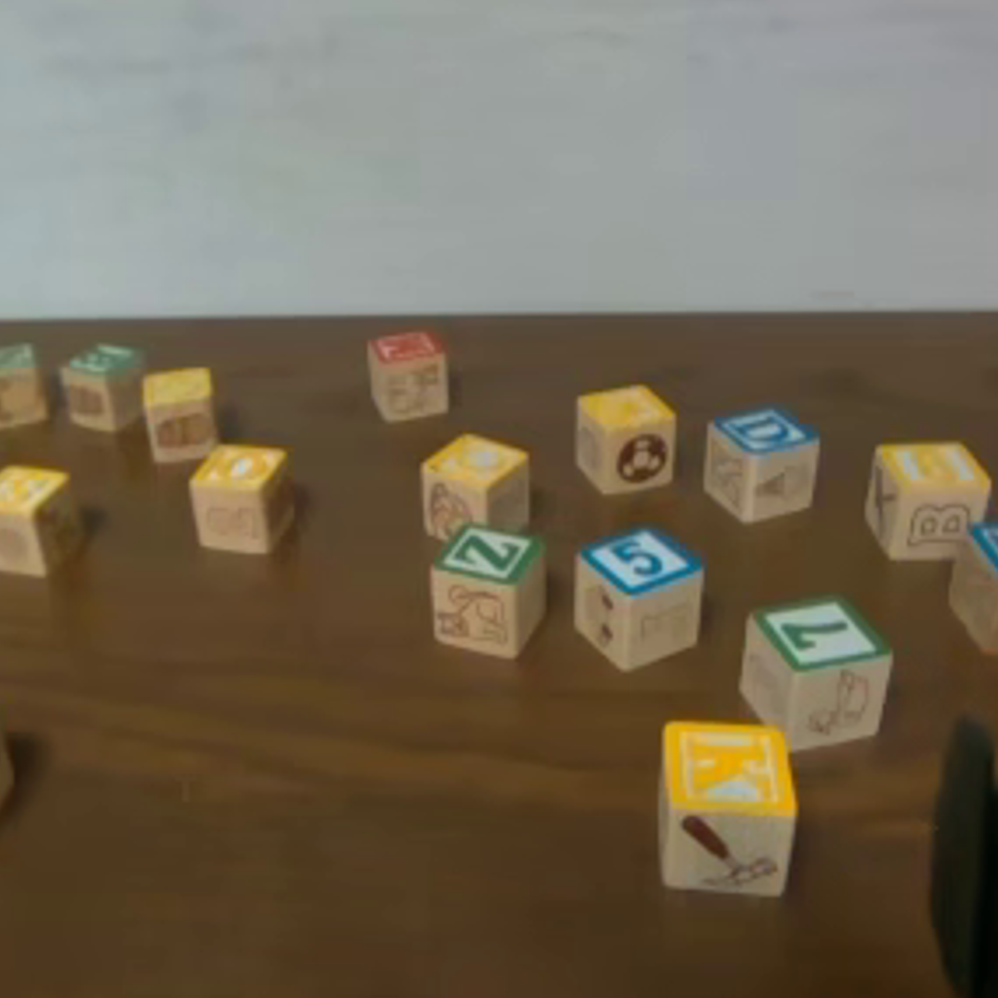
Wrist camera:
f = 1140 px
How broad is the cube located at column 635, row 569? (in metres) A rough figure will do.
0.04
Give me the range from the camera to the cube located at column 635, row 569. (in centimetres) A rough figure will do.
36
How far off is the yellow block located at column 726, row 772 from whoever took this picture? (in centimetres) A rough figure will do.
29
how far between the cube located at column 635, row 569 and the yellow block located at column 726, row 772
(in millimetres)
89
